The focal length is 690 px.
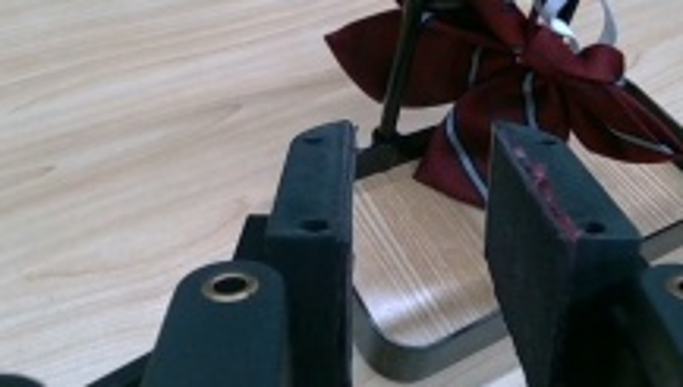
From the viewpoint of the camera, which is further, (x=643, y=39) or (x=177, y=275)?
(x=643, y=39)

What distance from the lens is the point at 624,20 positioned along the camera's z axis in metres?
0.450

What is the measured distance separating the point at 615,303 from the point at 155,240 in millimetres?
260

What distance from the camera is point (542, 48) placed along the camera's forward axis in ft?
0.861

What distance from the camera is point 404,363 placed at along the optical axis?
26.2 centimetres

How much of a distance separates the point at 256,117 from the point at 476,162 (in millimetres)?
120

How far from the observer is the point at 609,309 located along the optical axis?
0.250ft

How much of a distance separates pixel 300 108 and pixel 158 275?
0.123 meters

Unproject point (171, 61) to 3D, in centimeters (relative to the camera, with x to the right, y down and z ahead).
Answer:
(-9.7, -7.5, 38.6)

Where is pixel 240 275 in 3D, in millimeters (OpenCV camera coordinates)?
(-10, 8, 72)

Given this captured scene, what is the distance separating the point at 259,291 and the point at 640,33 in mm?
440

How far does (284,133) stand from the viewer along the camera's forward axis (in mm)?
358

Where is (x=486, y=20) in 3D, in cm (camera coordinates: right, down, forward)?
(5.6, -6.7, 25.9)

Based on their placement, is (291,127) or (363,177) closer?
(363,177)

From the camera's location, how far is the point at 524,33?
262mm

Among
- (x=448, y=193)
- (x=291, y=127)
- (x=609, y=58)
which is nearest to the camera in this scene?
(x=609, y=58)

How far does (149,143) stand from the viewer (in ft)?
1.135

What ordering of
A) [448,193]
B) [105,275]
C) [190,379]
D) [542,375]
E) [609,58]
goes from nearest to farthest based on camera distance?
[190,379] < [542,375] < [609,58] < [105,275] < [448,193]

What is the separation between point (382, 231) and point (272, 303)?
24.4cm

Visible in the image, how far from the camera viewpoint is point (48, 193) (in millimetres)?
321

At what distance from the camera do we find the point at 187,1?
423mm

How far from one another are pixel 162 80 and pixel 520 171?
31.8 cm

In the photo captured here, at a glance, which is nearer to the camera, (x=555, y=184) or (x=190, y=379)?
(x=190, y=379)
